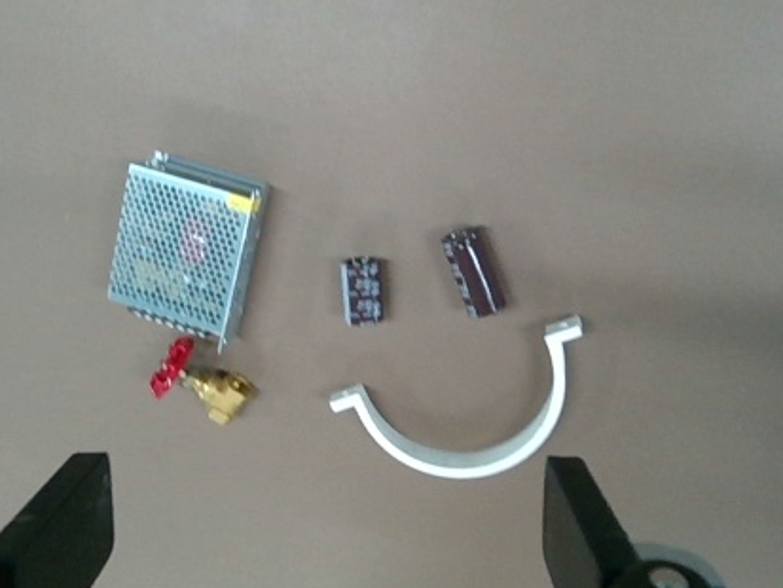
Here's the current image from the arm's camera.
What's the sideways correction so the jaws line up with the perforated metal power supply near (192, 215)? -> For the fingers to line up with the perforated metal power supply near (192, 215), the hand should shift 12.5cm left.
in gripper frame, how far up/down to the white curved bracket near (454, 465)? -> For the arm to point straight at the white curved bracket near (454, 465), its up/down shift in the gripper's own frame is 16.2cm down.
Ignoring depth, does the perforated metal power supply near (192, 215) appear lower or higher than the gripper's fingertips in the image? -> In the image, the perforated metal power supply near (192, 215) appears higher than the gripper's fingertips.
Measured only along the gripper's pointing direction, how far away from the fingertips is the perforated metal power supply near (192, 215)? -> Counting only the direction the gripper points, the perforated metal power supply near (192, 215) is ahead of the jaw tips by 38.4cm.
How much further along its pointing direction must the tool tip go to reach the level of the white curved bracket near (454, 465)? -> Only counting the approach direction, the white curved bracket near (454, 465) is forward of the fingertip plane by 38.6cm.
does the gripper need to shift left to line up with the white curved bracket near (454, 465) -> No.
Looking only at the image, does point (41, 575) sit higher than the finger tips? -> No.
